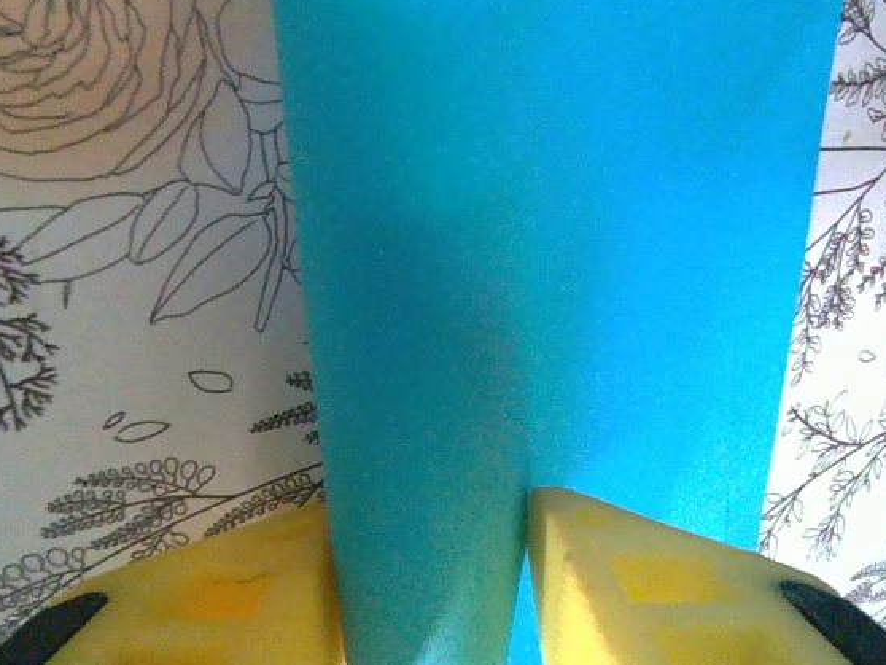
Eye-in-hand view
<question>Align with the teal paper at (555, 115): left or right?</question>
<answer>right</answer>
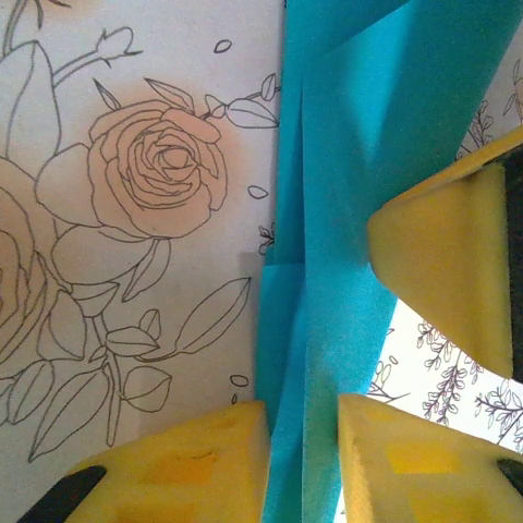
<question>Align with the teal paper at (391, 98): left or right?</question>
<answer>right</answer>
